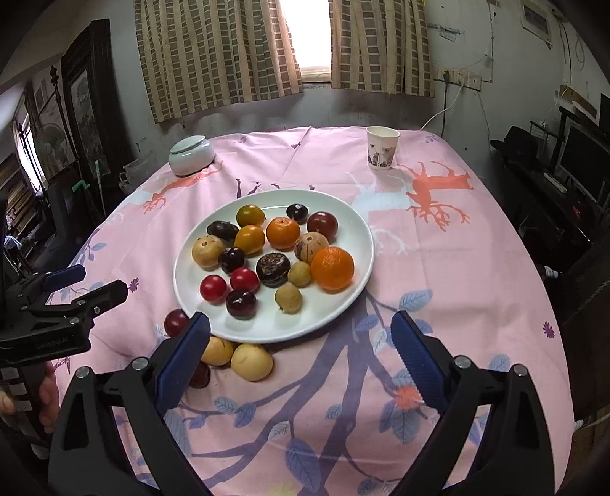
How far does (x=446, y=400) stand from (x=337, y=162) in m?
0.52

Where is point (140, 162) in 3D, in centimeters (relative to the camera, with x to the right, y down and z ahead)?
(-85.1, -45.9, 96.1)

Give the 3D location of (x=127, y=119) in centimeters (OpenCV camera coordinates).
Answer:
(-126.3, -94.0, 114.9)

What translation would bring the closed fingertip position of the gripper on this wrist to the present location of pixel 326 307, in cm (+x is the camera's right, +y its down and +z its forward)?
(2.5, 2.5, 11.3)

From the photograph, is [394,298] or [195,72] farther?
[195,72]

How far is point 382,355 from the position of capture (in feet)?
0.67

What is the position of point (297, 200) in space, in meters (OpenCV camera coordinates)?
(-0.006, -0.078, 0.367)

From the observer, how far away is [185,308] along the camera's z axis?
22.6cm

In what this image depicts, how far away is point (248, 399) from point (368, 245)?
21.4 centimetres

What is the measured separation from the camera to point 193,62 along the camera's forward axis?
0.87 metres

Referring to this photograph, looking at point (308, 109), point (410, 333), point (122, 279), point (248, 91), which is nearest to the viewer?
point (410, 333)

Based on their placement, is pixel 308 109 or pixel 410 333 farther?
pixel 308 109

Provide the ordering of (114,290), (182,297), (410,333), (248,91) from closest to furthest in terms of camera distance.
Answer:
(410,333) < (114,290) < (182,297) < (248,91)

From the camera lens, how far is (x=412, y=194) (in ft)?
1.23

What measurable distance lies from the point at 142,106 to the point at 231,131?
74.4cm

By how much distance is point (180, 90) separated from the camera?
0.95 metres

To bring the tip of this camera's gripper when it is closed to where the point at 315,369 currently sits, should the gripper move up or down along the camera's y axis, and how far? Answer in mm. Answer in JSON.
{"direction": "down", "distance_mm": 78}

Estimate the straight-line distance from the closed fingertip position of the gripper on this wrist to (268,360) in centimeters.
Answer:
9.8

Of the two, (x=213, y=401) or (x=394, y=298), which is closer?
(x=213, y=401)

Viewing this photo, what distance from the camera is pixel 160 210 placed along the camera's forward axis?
1.496 feet

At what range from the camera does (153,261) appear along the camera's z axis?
338 millimetres

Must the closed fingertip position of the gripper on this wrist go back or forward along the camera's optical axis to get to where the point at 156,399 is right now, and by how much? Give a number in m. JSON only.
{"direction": "back", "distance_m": 0.075}

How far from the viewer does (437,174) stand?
41.0cm

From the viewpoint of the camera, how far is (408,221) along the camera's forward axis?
0.33 m

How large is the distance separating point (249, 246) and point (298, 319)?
0.12 meters

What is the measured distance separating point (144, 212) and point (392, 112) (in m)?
1.13

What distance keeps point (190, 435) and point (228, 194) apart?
0.42m
